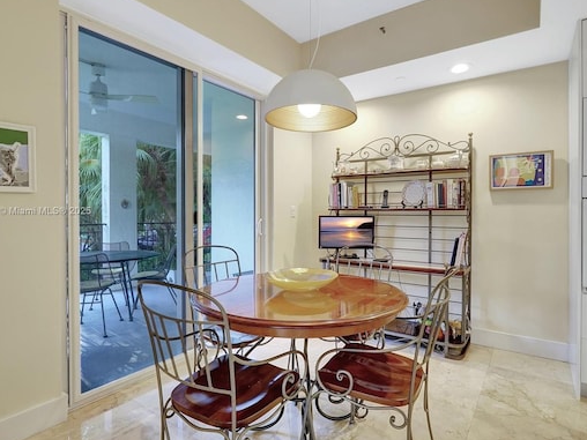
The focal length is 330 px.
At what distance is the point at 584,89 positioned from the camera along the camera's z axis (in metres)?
1.98

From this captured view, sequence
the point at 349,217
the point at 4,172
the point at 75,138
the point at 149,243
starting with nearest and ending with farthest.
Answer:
the point at 4,172, the point at 75,138, the point at 149,243, the point at 349,217

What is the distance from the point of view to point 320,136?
12.9ft

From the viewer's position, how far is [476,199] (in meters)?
2.96

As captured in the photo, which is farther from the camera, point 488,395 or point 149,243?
point 149,243

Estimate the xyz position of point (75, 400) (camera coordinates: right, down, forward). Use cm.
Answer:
(-134, 111, 215)

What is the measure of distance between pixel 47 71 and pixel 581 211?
11.1 ft

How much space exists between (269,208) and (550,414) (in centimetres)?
280

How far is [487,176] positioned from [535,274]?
940 mm

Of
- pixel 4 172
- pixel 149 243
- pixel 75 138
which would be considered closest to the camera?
pixel 4 172

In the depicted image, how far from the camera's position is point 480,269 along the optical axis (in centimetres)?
296

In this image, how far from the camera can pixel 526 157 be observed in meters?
2.67

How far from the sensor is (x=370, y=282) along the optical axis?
2.05 metres

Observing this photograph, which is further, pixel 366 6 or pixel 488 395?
pixel 366 6

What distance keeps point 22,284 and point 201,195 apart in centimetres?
137

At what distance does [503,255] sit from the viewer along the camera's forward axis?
2845 millimetres

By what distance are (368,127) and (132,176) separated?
2.40m

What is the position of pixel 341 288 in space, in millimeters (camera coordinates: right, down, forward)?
(289, 399, 1932)

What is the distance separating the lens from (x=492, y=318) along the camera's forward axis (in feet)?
9.56

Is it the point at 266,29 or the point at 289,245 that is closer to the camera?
the point at 266,29

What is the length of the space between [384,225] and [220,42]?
7.61ft

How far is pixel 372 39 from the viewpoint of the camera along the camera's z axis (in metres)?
2.88

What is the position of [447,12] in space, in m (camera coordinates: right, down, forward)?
(1.23, -1.65, 2.48)
